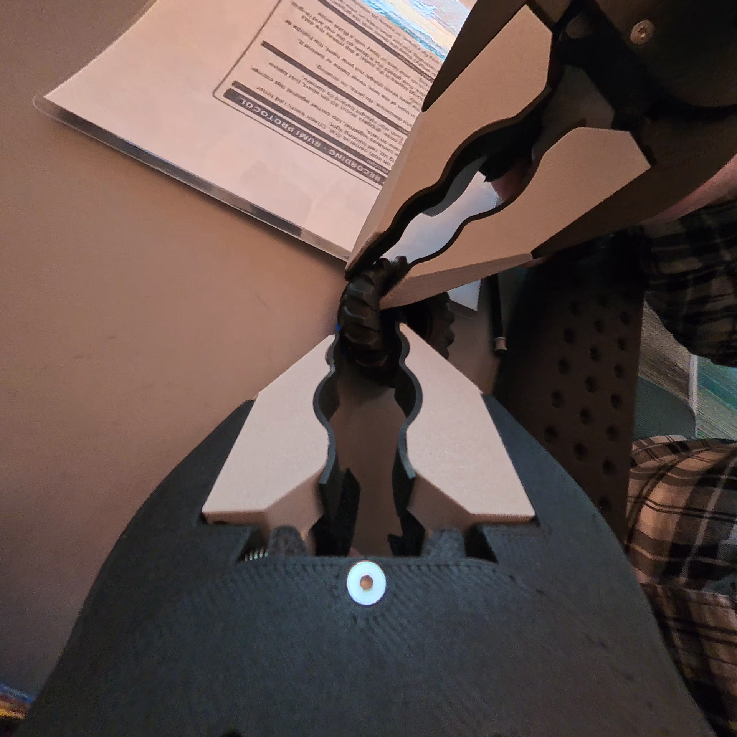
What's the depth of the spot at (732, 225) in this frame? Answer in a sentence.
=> It's roughly 17.3 centimetres from the lens.
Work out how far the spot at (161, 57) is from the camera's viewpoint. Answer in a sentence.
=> It's 15.8 centimetres away.
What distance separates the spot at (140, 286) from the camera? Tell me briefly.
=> 13.4 centimetres, roughly.
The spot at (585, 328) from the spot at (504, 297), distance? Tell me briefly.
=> ~5.3 centimetres
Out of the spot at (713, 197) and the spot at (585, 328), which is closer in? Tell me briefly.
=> The spot at (713, 197), by the look of it.
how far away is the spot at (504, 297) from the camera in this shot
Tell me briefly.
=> 20.7 centimetres from the camera.
